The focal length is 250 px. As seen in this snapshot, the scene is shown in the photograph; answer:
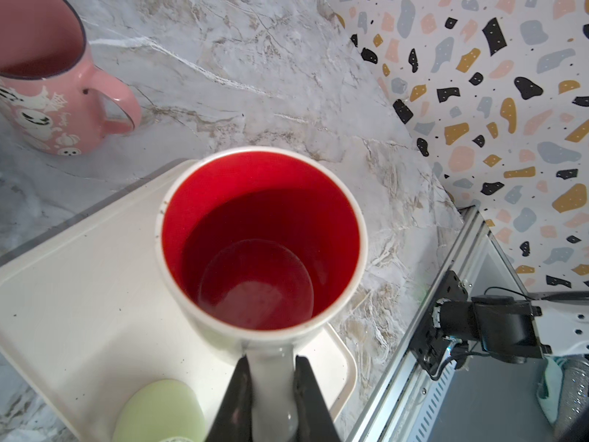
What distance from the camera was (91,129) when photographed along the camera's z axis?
0.245 meters

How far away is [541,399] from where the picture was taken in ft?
2.078

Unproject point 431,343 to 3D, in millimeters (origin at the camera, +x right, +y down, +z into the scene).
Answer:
(250, 211, 464)

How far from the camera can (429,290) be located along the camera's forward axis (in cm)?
51.0

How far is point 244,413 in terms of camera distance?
6.0cm

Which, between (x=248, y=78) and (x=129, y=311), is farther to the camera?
(x=248, y=78)

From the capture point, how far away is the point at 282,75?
1.473ft

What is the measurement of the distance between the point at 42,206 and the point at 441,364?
641 millimetres

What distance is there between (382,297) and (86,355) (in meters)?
0.421

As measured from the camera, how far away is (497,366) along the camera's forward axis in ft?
1.889

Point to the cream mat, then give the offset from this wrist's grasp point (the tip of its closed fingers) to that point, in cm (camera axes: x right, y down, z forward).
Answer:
(81,290), offset (-21.5, 1.3, 14.8)

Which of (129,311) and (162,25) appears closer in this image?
(129,311)

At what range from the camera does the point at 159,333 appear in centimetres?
26.5

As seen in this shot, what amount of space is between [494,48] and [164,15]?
0.585m

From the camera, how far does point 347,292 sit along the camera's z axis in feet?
0.263

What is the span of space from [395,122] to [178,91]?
45.8 centimetres

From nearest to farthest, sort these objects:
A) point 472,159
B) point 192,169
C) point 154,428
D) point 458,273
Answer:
point 192,169
point 154,428
point 458,273
point 472,159

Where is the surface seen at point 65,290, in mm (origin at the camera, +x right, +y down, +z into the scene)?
(-234, 66, 233)
